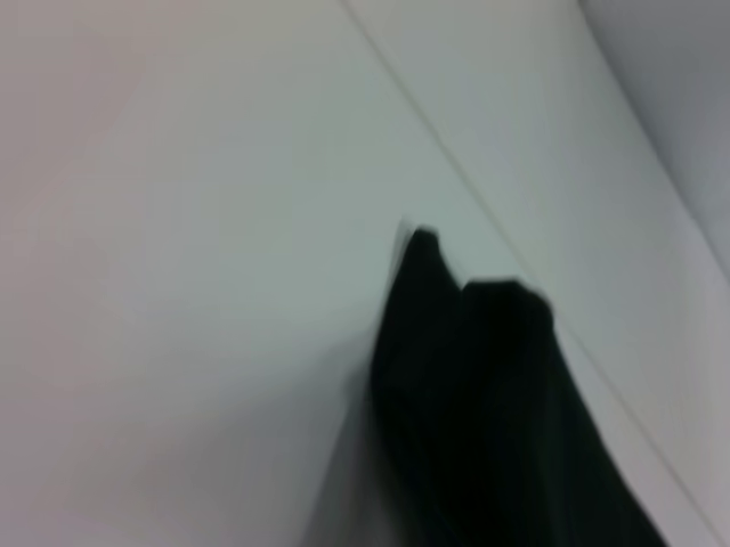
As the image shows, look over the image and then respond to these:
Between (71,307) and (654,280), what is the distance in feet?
2.082

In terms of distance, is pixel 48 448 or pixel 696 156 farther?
pixel 696 156

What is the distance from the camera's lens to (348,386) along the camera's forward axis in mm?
257

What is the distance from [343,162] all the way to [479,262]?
4.57 inches

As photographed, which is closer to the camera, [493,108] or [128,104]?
[128,104]

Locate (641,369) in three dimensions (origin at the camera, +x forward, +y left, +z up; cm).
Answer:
(56.2, -22.8, -7.4)

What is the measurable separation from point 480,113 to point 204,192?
281 mm

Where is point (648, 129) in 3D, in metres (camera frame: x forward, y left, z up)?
(0.952, -0.395, 0.202)

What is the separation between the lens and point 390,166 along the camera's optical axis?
1.117 ft

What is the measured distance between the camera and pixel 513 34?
1.938 ft

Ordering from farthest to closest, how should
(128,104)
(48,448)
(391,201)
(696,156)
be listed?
(696,156) > (391,201) > (128,104) > (48,448)

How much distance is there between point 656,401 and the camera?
1.853 feet

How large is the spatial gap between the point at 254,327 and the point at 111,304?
53mm

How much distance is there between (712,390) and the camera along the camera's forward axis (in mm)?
738

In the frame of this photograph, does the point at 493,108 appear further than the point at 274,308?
Yes

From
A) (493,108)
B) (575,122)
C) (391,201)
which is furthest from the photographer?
(575,122)

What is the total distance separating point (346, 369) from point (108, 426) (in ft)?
0.338

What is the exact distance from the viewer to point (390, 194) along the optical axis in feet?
1.087

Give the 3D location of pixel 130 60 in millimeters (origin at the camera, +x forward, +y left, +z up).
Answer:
(223, 72, 69)

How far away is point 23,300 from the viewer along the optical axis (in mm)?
167

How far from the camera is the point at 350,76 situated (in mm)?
337

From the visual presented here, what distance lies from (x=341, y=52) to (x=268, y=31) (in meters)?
0.054

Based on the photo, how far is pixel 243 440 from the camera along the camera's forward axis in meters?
0.208
